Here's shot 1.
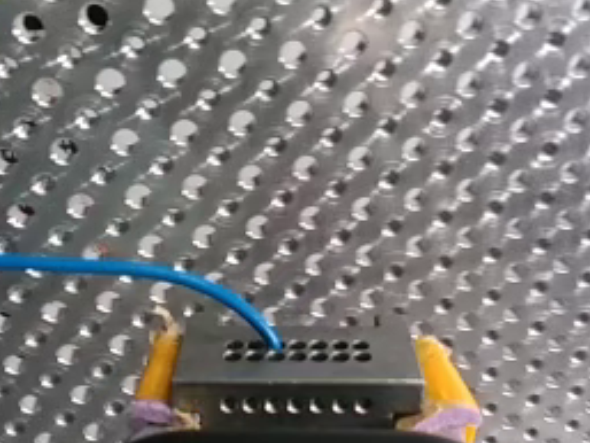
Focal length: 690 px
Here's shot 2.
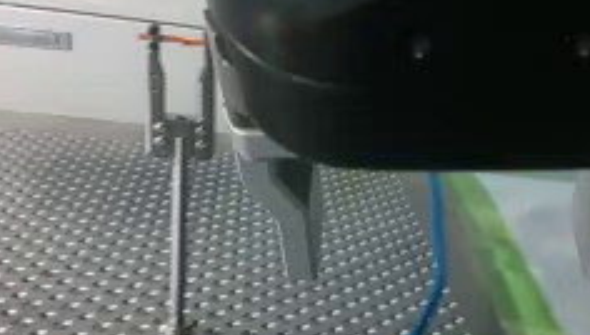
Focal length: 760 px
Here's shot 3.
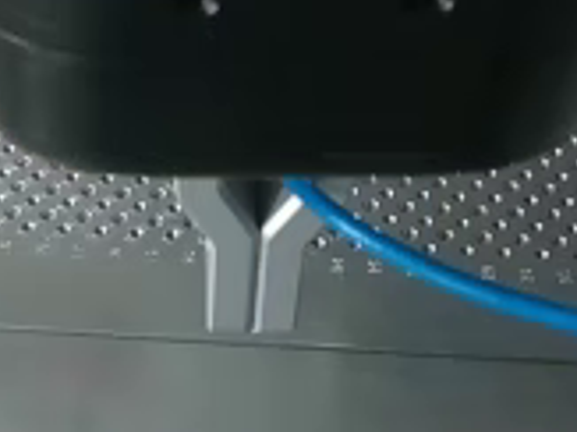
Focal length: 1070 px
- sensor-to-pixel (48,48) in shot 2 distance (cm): 122.6
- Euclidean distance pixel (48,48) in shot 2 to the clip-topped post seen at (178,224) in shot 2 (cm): 89.7
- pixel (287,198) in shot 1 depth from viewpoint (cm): 23.9
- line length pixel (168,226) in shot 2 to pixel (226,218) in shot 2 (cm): 4.6
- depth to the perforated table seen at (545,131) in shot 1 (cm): 24.2
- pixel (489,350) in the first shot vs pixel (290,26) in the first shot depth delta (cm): 6.3
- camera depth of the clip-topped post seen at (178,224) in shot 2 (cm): 40.8
